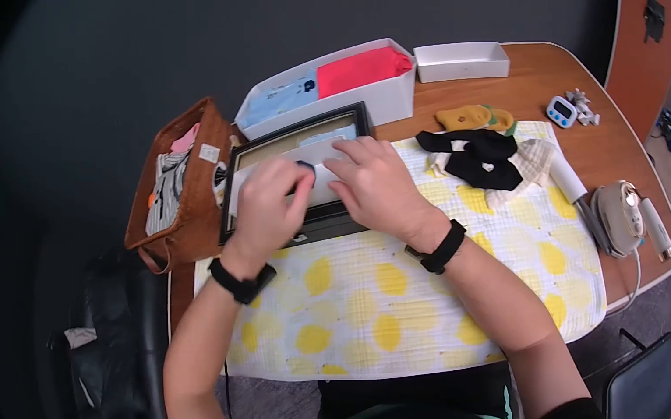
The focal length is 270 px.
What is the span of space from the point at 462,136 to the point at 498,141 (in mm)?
76

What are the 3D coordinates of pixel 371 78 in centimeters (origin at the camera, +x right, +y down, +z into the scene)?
(6.8, -27.7, 51.5)

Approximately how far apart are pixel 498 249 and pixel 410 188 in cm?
20.8

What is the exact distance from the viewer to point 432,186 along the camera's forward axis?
1.555 ft

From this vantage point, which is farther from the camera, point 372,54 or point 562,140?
point 372,54

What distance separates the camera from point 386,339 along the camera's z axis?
1.295ft

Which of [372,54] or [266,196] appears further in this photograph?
[372,54]

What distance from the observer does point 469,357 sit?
13.21 inches

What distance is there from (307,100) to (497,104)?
431mm

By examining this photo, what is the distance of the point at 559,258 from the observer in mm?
329

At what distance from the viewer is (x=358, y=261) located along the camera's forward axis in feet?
1.531

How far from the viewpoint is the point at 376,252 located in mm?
462

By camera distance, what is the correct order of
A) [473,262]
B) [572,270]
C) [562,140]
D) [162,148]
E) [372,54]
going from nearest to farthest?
[473,262] → [572,270] → [562,140] → [372,54] → [162,148]

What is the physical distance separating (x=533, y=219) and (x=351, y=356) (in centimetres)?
39.8

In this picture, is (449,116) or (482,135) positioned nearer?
(482,135)

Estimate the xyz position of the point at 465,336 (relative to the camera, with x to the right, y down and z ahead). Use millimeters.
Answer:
(199, 196, 349)

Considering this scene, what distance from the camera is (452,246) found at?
288 mm

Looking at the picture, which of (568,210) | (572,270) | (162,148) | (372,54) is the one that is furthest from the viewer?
(162,148)

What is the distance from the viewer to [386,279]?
43.5cm

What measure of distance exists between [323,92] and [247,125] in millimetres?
205

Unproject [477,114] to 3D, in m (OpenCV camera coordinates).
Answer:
(0.280, -0.200, 0.466)

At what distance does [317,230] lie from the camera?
0.476 metres

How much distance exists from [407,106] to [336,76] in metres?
0.178
